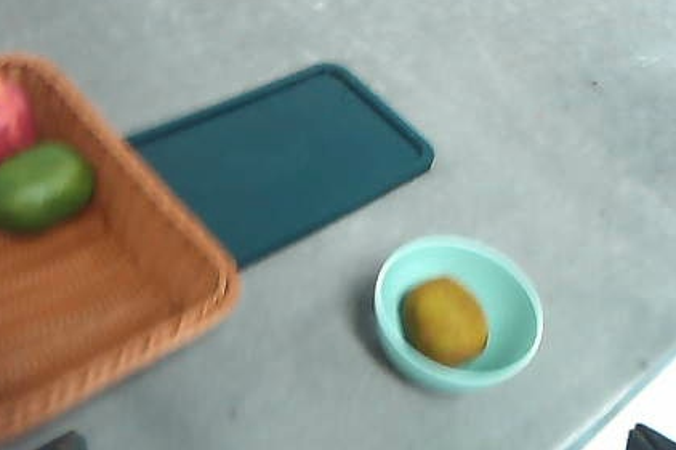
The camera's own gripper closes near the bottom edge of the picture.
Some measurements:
The left/right displacement of the green fruit at (x=44, y=184) relative to the tool tip is 21.7cm left.
Straight-line range from the fingertips to the bowl at (x=510, y=297): 43.0cm.
